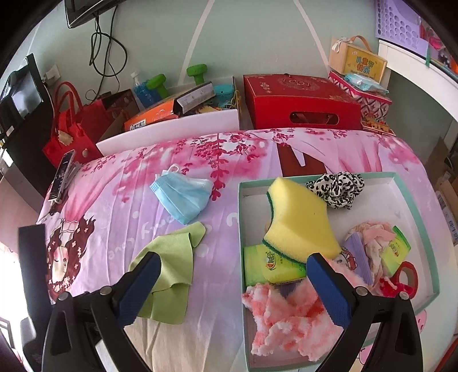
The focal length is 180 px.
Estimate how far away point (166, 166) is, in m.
0.312
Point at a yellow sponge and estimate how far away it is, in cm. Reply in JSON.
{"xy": [300, 220], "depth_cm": 14.8}
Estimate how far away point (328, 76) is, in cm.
47.3
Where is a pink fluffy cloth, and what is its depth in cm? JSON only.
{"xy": [286, 318], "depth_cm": 11.5}
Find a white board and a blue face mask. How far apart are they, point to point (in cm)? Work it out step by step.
White board: at (171, 128), depth ~ 36.5 cm
Blue face mask: at (181, 197), depth ~ 22.7 cm
Difference across the image ~ 17.8 cm
Depth difference = 36.5 - 22.7 = 13.8 cm
Distance = sqrt(difference across the image**2 + depth difference**2) = sqrt(17.8**2 + 13.8**2) = 22.5 cm
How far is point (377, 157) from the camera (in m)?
0.266
